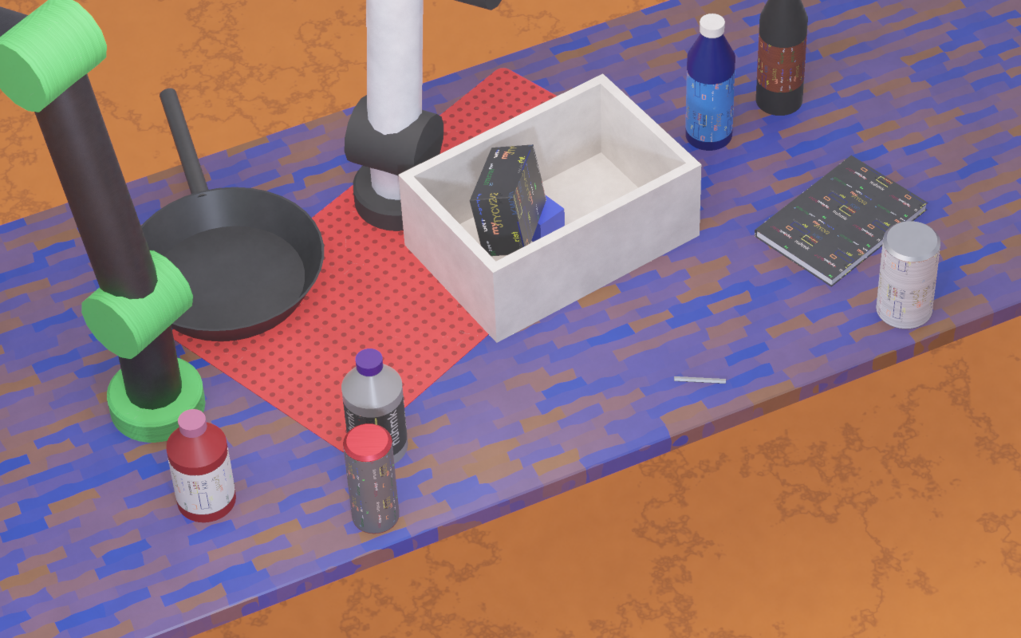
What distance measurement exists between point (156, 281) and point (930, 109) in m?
1.057

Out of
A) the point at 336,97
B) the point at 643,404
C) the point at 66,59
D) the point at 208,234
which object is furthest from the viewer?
the point at 336,97

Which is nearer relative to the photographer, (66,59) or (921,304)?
(66,59)

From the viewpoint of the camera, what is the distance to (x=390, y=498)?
290.9cm

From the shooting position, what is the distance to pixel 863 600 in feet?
11.808

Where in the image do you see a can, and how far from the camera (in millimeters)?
(908,274), 3053 millimeters

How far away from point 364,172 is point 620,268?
13.73 inches

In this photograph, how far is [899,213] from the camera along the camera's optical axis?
323.9 centimetres

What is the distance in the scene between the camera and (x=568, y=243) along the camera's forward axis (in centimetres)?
309.4

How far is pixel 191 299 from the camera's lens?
2.957 meters

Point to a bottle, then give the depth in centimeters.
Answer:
(710,87), 326.4 centimeters

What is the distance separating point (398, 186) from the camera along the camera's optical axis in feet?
10.606

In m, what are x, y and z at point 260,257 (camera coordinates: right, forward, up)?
(-0.305, 3.234, 0.075)

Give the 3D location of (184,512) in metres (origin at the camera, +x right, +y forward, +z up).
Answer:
(-0.364, 2.963, -0.216)

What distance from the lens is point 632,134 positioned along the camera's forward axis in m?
3.242

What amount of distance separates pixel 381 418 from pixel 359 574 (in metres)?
0.755

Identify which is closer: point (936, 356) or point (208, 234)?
point (208, 234)

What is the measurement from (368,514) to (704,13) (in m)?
0.962

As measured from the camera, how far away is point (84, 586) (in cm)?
290.8
